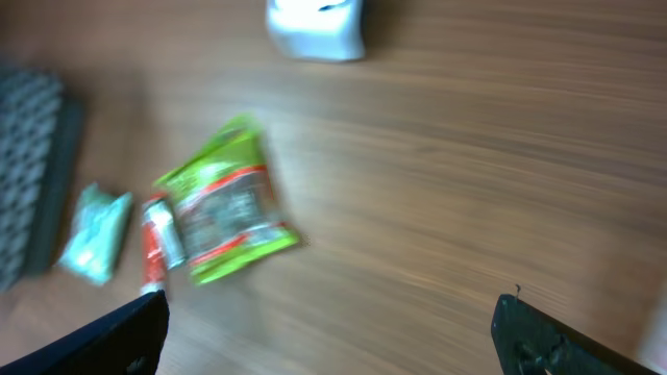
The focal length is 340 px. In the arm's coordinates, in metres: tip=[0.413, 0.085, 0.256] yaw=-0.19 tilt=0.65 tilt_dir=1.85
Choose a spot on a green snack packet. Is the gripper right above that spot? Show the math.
Green snack packet: at (235, 229)
Going straight down, the gripper lands at: (416, 257)
Offset right in the picture ~ -0.197 m
Offset up in the picture ~ 0.026 m
Picture right, in the arm's axes = (cos(yaw), sin(yaw)) = (cos(-0.19), sin(-0.19)) = (0.982, -0.189)
Picture up, in the arm's axes = (-sin(yaw), cos(yaw)) = (0.189, 0.982)
Move = offset right * picture right + offset up * picture up = -0.197 * (0.982, -0.189) + 0.026 * (0.189, 0.982) = (-0.189, 0.063) m
Target = tip + move = (0.413, 0.085) + (-0.189, 0.063) = (0.224, 0.148) m
Distance to move = sqrt((-0.189)**2 + 0.063**2) = 0.199 m
Lined up (within 0.02 m)? 0.199 >= 0.02, so no
